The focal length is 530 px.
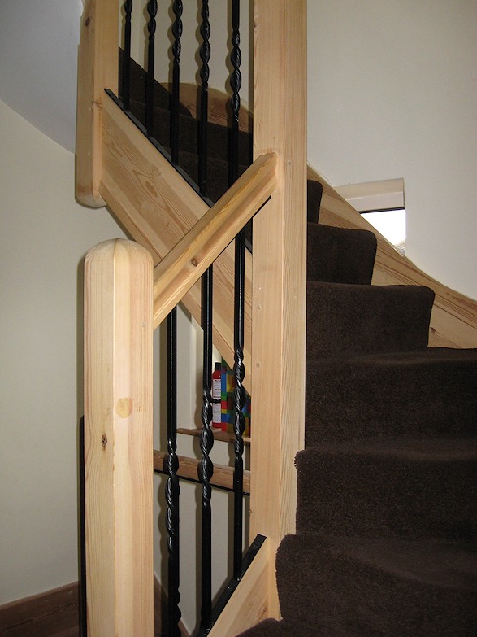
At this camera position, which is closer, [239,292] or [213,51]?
[239,292]

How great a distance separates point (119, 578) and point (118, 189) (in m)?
1.25

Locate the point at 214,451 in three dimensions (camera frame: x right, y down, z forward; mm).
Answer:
(-115, 626, 2491)

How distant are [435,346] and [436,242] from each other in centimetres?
43

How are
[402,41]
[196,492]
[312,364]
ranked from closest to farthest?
[312,364], [402,41], [196,492]

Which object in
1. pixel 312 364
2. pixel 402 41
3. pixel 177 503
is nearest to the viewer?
pixel 177 503

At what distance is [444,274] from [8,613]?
7.86 ft

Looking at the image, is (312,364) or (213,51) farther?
(213,51)

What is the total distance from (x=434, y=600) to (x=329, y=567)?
210 mm

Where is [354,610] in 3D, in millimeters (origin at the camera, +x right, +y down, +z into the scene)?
(230, 578, 1051)

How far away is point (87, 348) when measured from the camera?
0.78 m

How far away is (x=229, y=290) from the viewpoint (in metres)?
1.35

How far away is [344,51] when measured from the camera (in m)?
2.40

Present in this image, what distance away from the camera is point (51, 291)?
258cm

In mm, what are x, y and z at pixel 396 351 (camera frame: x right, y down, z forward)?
(529, 112, 1782)

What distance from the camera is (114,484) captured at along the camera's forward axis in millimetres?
744

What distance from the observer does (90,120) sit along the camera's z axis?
5.82 ft

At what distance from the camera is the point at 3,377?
241 centimetres

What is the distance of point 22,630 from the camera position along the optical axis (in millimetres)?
2416

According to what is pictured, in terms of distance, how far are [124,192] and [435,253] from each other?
4.05 feet

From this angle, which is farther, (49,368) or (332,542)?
(49,368)

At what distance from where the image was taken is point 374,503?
1214mm

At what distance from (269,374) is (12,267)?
172 centimetres
